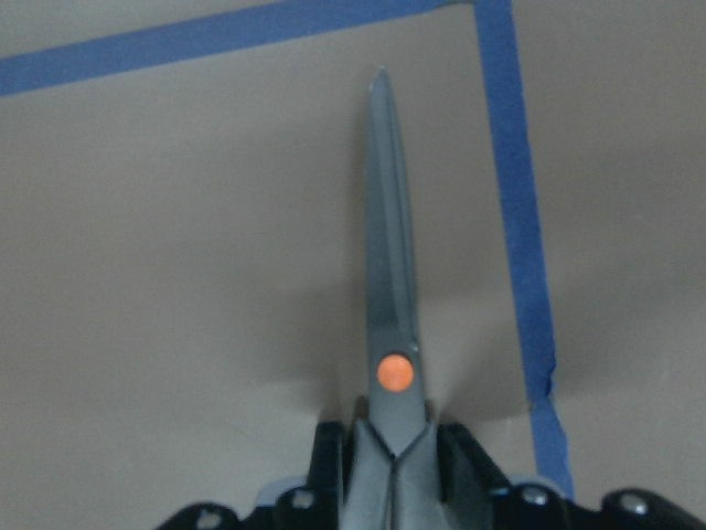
### depth from camera for point column 303, row 303
Report lengths in centimeters.
14.9 centimetres.

### Let me know the depth of point column 409, row 298. Report lengths in centimeters.
14.4 centimetres.

### Please tell me the depth of point column 343, row 352 as seen from the camera. Report lengths in centimeters.
15.0 centimetres.

### Point column 205, row 445 from point column 611, row 485, distance? Report lengths in centimeters.
12.2 centimetres.

### Point column 205, row 445 — depth? Report lengths in centimeters.
15.6 centimetres.

### How far from the camera would you say point column 480, row 108 is? Report lengths in centimeters.
14.0 centimetres.

